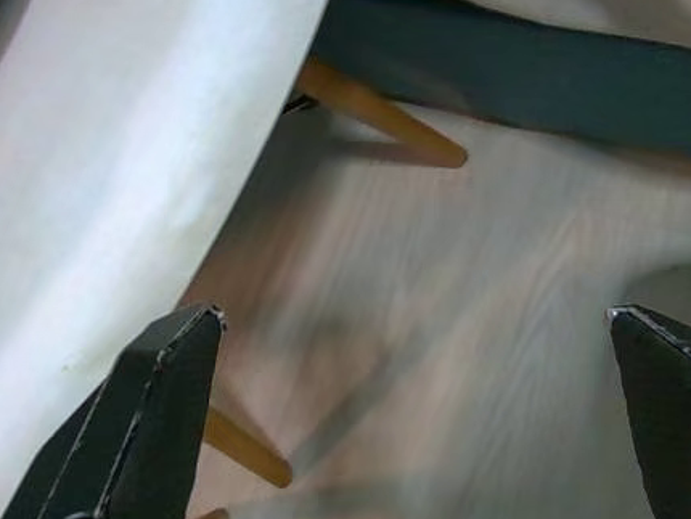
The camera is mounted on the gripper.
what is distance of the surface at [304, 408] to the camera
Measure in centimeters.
71.7cm
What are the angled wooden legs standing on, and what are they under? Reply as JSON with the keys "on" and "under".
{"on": "the floor", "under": "the large white surface"}
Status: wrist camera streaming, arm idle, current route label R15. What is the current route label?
R15
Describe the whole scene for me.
The camera looks down past two gripper fingers at a floor with a wood-grain look. A large pale piece of furniture with angled wooden legs fills the left side, and a dark blue-green band runs along the top right. Soft shadows fall across the floor, and nothing is held between the fingers.
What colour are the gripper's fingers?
Black
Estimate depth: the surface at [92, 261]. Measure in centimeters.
20.0cm
